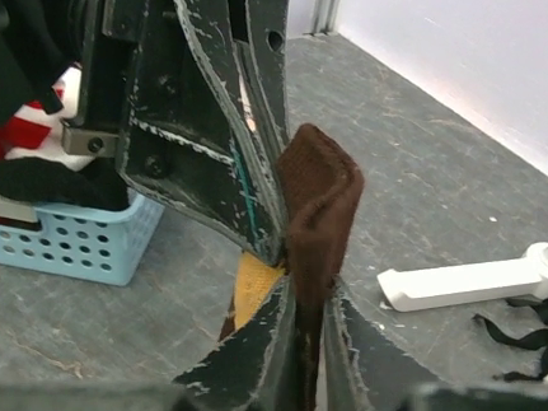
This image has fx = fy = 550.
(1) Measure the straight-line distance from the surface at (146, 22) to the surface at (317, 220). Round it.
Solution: Approx. 10 centimetres
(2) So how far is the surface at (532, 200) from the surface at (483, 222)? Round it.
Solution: Approx. 9 centimetres
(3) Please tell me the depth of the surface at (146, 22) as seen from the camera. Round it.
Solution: Approx. 19 centimetres
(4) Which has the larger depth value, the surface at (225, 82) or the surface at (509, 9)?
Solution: The surface at (509, 9)
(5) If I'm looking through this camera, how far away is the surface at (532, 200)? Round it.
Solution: Approx. 63 centimetres
